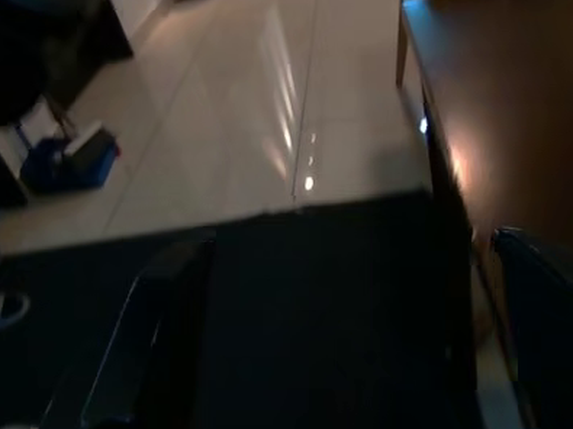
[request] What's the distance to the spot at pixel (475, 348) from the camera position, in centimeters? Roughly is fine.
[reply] 90 centimeters
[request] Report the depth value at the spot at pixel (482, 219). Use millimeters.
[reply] 334 millimeters
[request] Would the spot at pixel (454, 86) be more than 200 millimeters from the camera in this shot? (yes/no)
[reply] yes
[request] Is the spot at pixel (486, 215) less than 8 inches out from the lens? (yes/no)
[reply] no
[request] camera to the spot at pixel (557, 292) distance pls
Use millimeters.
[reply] 85 millimeters
